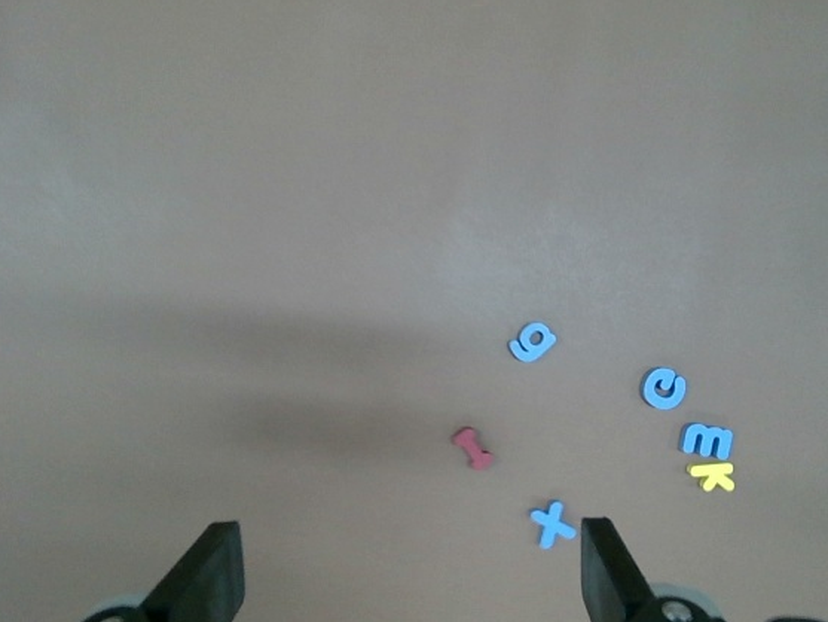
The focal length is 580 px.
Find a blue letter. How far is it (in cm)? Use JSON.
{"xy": [663, 389], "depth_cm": 44.8}
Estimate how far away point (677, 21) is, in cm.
44.5
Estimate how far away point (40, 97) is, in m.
0.44
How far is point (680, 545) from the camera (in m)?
0.46
